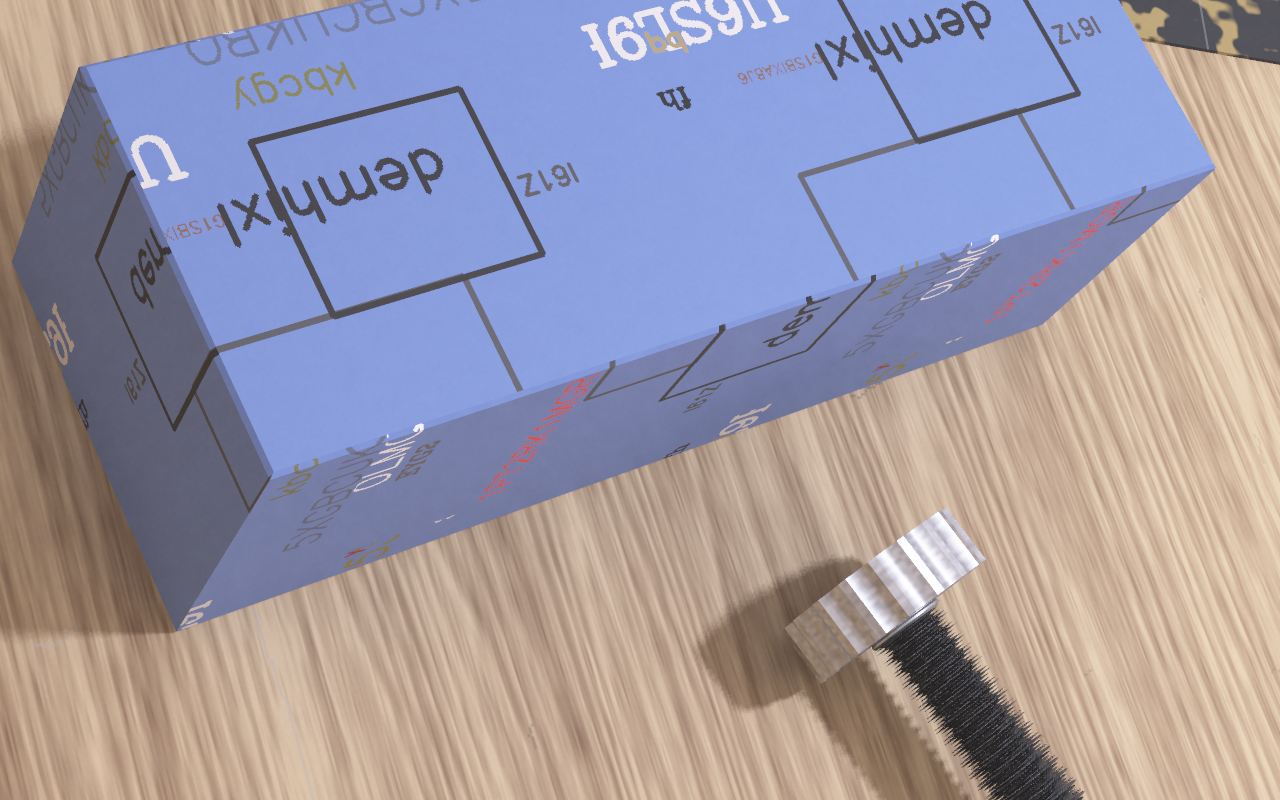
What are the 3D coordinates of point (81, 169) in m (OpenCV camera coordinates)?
(-0.091, -0.038, 0.426)

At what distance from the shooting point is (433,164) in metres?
0.429

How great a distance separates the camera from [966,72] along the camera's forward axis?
480 mm

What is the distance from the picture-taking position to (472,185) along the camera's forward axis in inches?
16.95

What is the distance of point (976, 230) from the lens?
1.527 ft

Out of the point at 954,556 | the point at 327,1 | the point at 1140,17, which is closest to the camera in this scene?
the point at 954,556

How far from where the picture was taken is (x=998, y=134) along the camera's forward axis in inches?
18.78

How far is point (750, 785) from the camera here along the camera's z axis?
18.93 inches

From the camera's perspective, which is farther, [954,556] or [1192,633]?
[1192,633]

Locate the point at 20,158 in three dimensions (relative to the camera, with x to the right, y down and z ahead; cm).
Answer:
(-11.4, -4.4, 48.1)

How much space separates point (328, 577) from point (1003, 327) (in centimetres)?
15.5

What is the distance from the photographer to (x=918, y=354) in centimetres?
52.2

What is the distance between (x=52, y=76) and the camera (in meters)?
0.490

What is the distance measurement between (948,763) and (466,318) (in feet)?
0.470

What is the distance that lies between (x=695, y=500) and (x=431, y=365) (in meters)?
0.102

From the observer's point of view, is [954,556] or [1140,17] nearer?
[954,556]

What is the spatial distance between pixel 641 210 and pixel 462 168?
32 mm
